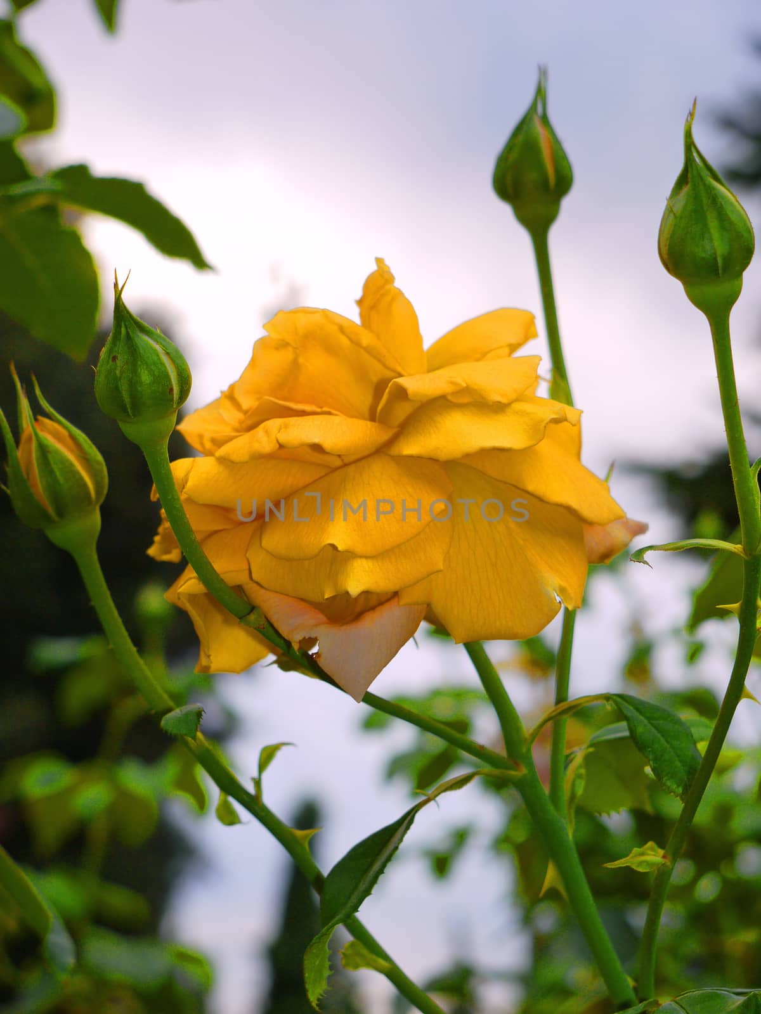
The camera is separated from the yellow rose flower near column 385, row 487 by 252 millimetres.
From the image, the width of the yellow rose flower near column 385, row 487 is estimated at 78 millimetres.
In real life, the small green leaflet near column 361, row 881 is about 51 millimetres long.
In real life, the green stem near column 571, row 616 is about 122 millimetres long.
